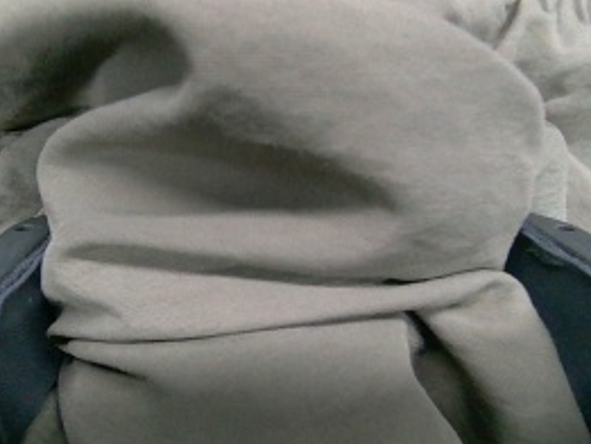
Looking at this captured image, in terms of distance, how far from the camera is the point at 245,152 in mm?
64

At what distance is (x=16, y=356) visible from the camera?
64 mm

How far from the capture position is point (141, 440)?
0.215 ft

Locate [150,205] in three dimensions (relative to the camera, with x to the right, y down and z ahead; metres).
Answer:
(-0.020, -0.002, 0.067)

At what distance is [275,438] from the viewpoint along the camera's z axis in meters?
0.07

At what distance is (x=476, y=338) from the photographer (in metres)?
0.07

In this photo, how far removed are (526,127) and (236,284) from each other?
4.6 centimetres

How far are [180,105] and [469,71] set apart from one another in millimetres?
38

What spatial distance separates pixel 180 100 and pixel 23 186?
0.130 feet

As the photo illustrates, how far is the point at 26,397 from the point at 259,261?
0.125 ft

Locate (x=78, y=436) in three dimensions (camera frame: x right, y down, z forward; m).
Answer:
(-0.031, 0.030, 0.066)

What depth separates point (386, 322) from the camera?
69mm

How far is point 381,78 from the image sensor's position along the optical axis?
0.208 ft

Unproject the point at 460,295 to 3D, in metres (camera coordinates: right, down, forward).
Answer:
(0.024, 0.011, 0.073)

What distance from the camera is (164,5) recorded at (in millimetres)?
60

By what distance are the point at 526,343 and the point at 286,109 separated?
0.05 m

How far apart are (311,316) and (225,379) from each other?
0.046 ft

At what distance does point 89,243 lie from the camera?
6.4 centimetres
